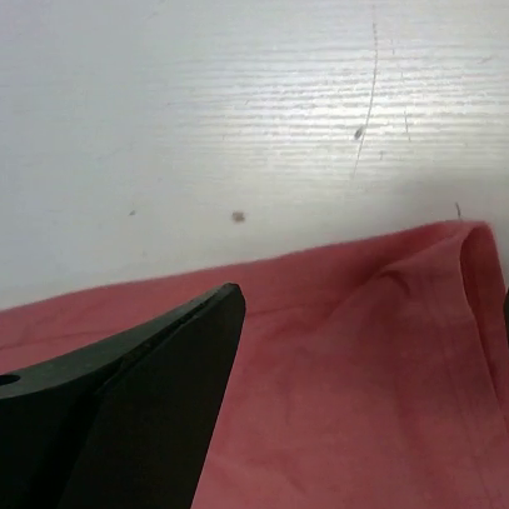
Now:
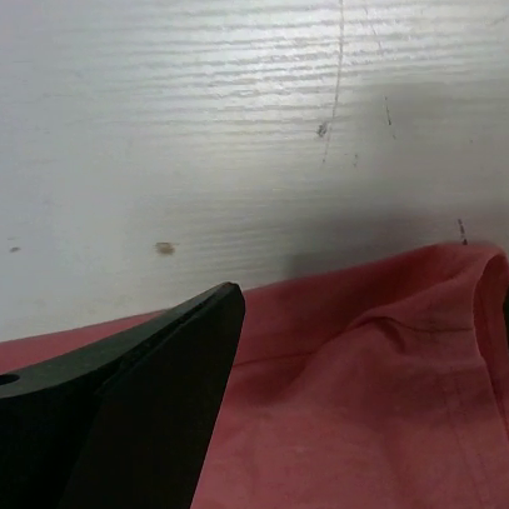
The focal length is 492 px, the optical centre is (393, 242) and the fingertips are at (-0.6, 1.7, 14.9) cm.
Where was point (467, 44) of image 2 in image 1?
[464, 75]
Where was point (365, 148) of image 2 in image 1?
[388, 147]
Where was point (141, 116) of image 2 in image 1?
[231, 120]
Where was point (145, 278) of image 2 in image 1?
[222, 239]
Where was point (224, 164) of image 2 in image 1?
[286, 156]
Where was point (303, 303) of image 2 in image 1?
[334, 262]
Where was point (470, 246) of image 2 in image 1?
[465, 224]
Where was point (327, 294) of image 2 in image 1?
[353, 255]
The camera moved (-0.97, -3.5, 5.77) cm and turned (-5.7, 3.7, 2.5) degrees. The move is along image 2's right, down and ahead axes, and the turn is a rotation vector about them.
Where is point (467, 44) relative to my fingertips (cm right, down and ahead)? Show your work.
Same point in image 1: (464, 75)
Lens distortion: small
Corrected for the turn = (464, 75) rotated by (5.7, -3.7, -2.5) degrees = (425, 17)
Shift in x = 425 - 467 = -42 px
Pixels from centre = 425 - 393 = 32 px
Depth = (focal length · move right - pixels from centre · move ahead) / shift = (492 · (-0.97) - 32 · 5.77) / (-42) = (-477.24 - 184.64) / (-42) = -661.88 / (-42) = 15.8 cm
Right of the camera = (x - centre x) · depth / focal length = (467 - 393) · 15.8 / 492 = 2.4 cm
Down from the camera = (y - centre y) · depth / focal length = (44 - 242) · 15.8 / 492 = -6.4 cm
From the fingertips = (right, down, depth) - fingertips = (2.4, -6.4, 15.8) - (-0.6, 1.7, 14.9) = (3.0, -8.1, 0.9) cm
Between the fingers? no
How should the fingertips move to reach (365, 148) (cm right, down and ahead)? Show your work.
Same point in image 1: (388, 147)
Lens distortion: small
Corrected for the turn = (388, 147) rotated by (5.7, -3.7, -2.5) degrees = (350, 96)
Shift in y = 96 - 148 = -52 px
Pixels from centre = 96 - 242 = -146 px
Depth = (focal length · move down - pixels from centre · move ahead) / shift = (492 · (-3.5) - (-146) · 5.77) / (-52) = (-1722 - (-842.42)) / (-52) = -879.58 / (-52) = 16.9 cm
Right of the camera = (x - centre x) · depth / focal length = (365 - 393) · 16.9 / 492 = -1.0 cm
Down from the camera = (y - centre y) · depth / focal length = (148 - 242) · 16.9 / 492 = -3.2 cm
From the fingertips = (right, down, depth) - fingertips = (-1.0, -3.2, 16.9) - (-0.6, 1.7, 14.9) = (-0.4, -4.9, 2.0) cm
Between the fingers? no
